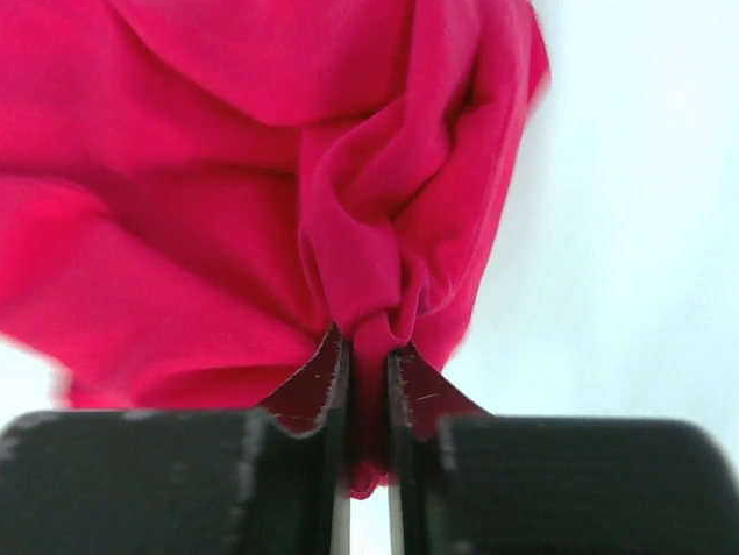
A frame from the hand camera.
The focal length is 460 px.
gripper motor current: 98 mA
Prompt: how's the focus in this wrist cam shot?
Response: It's fairly soft, with the gripper fingers and parts of the fabric looking blurry.

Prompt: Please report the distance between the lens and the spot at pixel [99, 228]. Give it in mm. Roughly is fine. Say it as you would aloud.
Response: one hundred seventy-two millimetres

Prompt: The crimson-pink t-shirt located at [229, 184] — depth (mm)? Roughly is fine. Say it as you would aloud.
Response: one hundred seventy-four millimetres

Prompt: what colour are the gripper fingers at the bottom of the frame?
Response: black / very dark grey

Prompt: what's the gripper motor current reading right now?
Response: The gripper motor current is reading 98 mA.

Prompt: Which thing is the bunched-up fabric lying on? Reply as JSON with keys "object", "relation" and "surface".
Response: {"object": "fabric", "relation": "on", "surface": "white surface"}

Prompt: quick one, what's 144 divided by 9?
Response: 16

